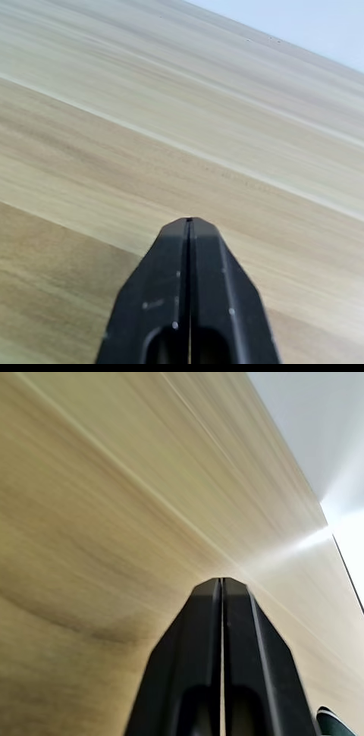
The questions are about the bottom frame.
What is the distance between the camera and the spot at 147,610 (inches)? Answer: Roughly 4 inches.
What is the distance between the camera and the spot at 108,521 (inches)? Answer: Roughly 4 inches.
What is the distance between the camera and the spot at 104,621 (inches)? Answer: Roughly 3 inches.
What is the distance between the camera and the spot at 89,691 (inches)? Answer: Roughly 3 inches.
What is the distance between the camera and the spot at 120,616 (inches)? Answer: Roughly 4 inches.
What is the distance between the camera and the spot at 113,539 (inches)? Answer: Roughly 4 inches.
